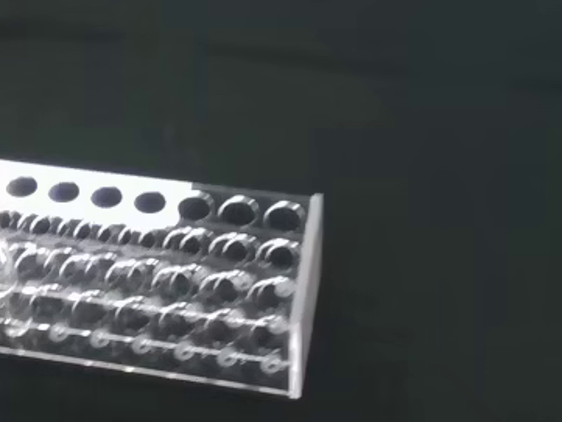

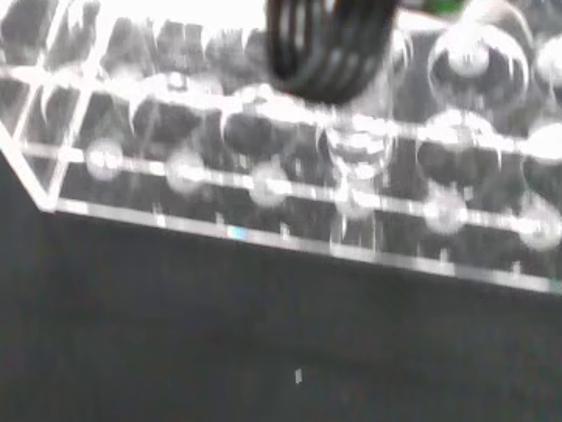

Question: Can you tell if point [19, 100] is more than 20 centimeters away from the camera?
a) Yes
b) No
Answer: a

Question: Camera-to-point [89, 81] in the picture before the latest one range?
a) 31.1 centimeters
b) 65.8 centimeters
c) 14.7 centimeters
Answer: b

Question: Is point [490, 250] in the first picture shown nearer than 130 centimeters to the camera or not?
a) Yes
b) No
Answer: a

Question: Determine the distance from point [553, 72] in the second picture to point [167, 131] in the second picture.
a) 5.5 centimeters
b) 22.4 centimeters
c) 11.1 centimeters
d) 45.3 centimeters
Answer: c

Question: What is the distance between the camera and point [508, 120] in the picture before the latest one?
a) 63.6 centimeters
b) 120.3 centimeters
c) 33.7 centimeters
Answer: a

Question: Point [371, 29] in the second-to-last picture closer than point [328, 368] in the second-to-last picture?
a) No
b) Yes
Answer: a

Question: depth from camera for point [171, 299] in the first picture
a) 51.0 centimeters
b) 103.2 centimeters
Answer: a

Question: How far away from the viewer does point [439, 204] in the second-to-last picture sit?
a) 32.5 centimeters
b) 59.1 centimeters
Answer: b

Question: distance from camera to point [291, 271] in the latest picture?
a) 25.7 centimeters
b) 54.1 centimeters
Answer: a

